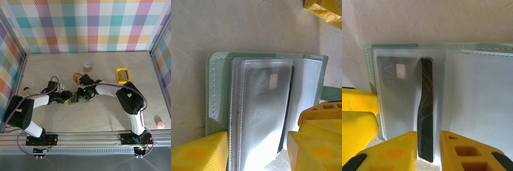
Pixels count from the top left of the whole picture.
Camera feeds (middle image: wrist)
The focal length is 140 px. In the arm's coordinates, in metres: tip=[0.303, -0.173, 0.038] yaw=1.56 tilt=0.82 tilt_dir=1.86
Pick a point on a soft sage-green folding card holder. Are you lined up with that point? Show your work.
Soft sage-green folding card holder: pixel (217, 89)
Going straight down, the gripper lands at: (248, 133)
Error right in the picture ≈ -0.018 m
Error up in the picture ≈ 0.036 m
Picture right, in the arm's axes = (cos(yaw), sin(yaw)) = (cos(1.56), sin(1.56)) = (0.011, 1.000)
Picture up, in the arm's axes = (-sin(yaw), cos(yaw)) = (-1.000, 0.011)
Move = error right × picture right + error up × picture up = -0.018 × (0.011, 1.000) + 0.036 × (-1.000, 0.011) = (-0.036, -0.018) m
Target = tip + move = (0.303, -0.173) + (-0.036, -0.018) = (0.267, -0.191) m
Length of the move = √((-0.036)² + (-0.018)²) = 0.040 m
Lined up (within 0.02 m)? 0.040 ≥ 0.02, so no
